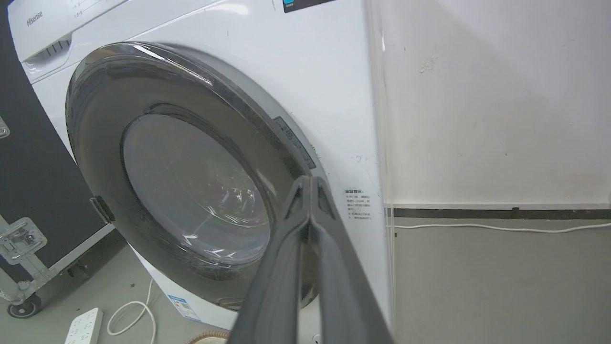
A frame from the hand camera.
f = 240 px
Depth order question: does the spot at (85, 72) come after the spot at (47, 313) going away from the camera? No
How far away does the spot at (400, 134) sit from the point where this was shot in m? 0.78 metres
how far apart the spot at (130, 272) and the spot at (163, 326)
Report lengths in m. 0.42 metres
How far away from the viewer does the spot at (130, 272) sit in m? 1.00 metres
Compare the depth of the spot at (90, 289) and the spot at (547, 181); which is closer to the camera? The spot at (547, 181)
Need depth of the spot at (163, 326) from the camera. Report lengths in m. 0.73 metres
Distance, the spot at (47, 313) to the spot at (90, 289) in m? 0.17 metres
